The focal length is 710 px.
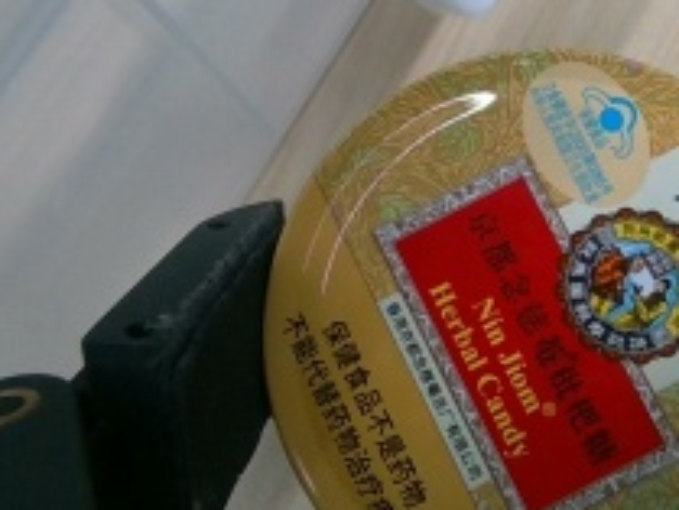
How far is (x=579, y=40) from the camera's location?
0.166 metres

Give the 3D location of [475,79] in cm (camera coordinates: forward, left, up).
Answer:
(7.8, -1.6, 2.0)

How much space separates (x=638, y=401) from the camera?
0.236 feet

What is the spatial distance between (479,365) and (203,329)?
0.029 metres

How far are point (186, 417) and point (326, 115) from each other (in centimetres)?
11.7

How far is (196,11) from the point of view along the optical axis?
187 millimetres

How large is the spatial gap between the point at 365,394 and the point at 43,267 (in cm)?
12.8

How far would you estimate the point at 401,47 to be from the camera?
0.175 m

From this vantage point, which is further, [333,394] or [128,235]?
[128,235]

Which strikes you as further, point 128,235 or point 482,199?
point 128,235

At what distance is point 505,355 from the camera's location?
7.6cm

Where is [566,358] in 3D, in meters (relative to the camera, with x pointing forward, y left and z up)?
(0.074, -0.024, -0.011)

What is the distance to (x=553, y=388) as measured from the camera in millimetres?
74

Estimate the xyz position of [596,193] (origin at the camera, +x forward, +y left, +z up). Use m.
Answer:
(0.073, -0.028, 0.007)

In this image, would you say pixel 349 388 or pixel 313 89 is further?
pixel 313 89

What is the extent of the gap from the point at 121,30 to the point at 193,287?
13.3cm

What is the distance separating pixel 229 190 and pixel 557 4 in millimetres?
94

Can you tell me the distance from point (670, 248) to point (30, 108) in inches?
6.60

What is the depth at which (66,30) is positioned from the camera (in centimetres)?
19.2

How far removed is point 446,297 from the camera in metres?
0.077

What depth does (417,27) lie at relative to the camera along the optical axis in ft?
0.573
